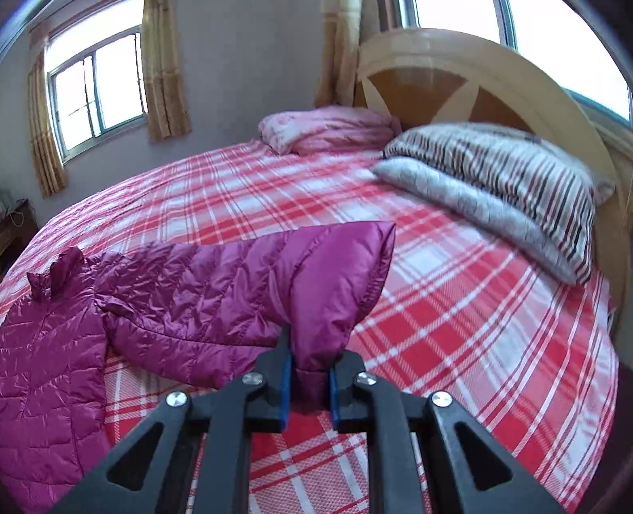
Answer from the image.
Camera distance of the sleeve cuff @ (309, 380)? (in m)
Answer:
0.091 m
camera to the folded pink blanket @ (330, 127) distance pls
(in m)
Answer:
0.810 m
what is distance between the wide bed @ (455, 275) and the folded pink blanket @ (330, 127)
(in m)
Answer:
0.729 m
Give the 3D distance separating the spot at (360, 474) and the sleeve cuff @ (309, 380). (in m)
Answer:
0.120 m
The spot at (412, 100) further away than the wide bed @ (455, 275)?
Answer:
Yes
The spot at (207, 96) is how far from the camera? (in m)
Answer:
1.537 m
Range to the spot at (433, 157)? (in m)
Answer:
0.481 m
